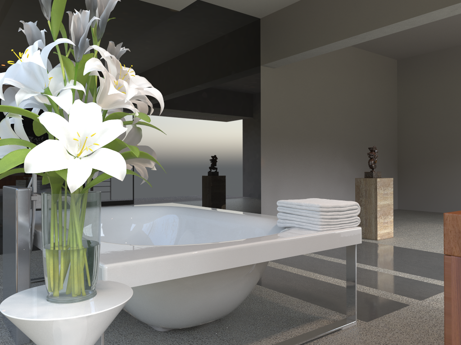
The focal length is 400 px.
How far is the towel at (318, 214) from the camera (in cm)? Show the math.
Opposite edges: (277, 214), (358, 214)
Real size ≈ 42.8 cm
Size in pixels = 358 - 277 = 81 px
Depth = focal length * real size / size in pixels = 400 * 42.8 / 81 = 211.4 cm
